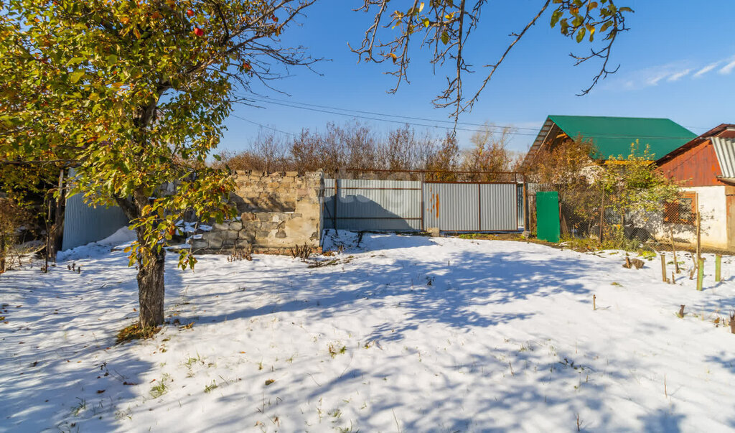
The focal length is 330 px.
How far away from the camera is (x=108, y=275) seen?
6.48 m

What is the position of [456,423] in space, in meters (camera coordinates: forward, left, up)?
(2.47, -0.66, -1.53)

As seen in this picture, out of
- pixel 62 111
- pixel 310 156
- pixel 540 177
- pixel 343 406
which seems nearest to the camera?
pixel 343 406

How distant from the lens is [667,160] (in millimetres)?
12336

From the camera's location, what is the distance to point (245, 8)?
438cm

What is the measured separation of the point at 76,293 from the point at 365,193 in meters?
8.81

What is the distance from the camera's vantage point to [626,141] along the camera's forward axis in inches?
676

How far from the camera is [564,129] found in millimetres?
17016

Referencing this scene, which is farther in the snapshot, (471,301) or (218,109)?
(471,301)

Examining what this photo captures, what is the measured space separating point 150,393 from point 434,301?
3823 millimetres

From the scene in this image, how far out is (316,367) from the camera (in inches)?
129

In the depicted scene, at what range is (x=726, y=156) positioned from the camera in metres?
10.5

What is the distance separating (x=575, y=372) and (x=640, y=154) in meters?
17.5

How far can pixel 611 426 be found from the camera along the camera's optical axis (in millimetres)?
2445

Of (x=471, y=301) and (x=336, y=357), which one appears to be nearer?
(x=336, y=357)

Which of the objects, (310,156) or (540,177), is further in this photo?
(310,156)

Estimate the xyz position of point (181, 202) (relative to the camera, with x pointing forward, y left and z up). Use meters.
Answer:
(2.87, 1.59, 0.12)

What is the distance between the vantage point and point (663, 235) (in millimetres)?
11977

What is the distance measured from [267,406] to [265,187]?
8.12 metres

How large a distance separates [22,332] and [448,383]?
4939 millimetres

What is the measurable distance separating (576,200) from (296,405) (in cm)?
1256

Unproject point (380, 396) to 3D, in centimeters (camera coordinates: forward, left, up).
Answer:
(279, -10, -151)

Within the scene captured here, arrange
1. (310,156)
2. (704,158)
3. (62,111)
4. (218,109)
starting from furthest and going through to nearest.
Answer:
(310,156) > (704,158) > (218,109) > (62,111)
